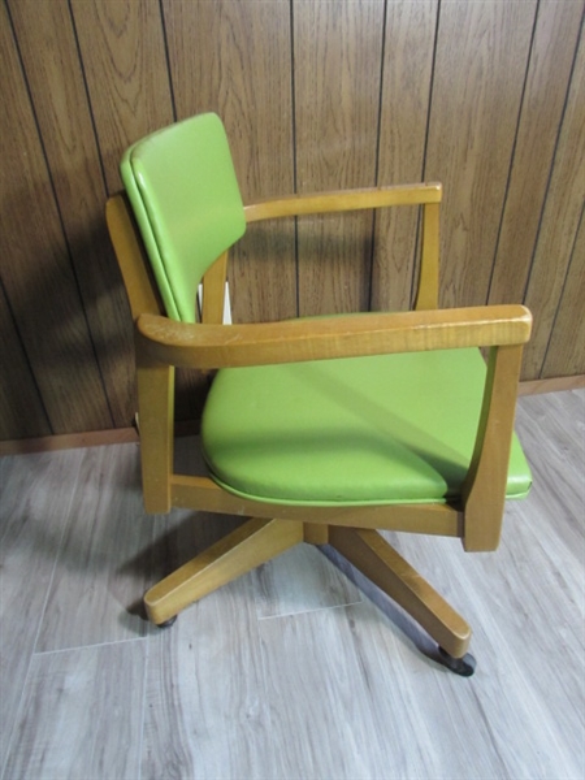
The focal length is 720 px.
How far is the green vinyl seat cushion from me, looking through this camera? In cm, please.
about 103.2 centimetres
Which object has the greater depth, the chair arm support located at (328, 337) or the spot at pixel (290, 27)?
the spot at pixel (290, 27)
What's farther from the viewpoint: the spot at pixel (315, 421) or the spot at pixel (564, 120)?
the spot at pixel (564, 120)
